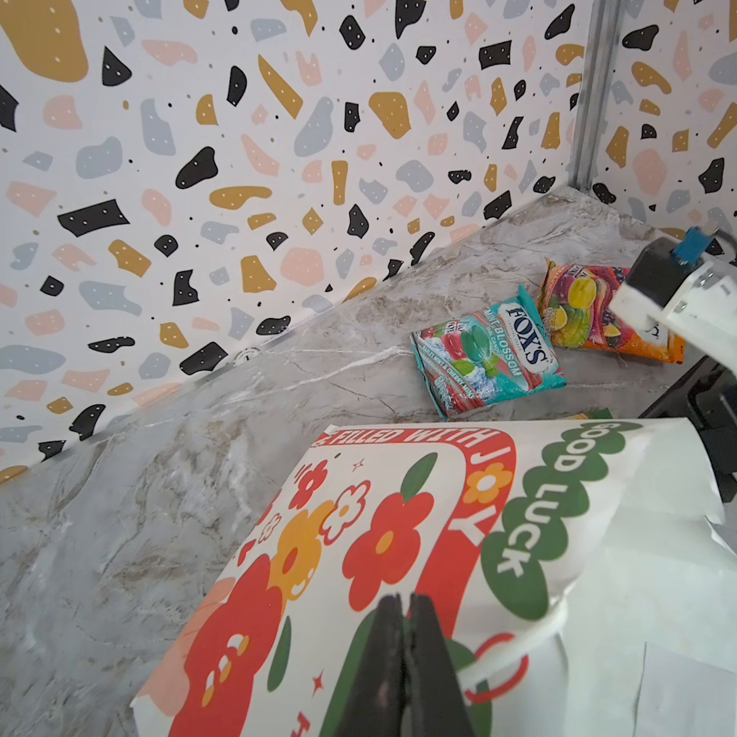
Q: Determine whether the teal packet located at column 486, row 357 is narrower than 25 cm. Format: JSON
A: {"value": true}
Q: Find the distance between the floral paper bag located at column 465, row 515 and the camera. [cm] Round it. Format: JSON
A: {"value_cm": 13}
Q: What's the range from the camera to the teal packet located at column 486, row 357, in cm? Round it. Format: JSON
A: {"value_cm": 44}
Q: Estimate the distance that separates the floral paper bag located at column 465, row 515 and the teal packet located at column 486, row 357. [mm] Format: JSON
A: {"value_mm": 322}
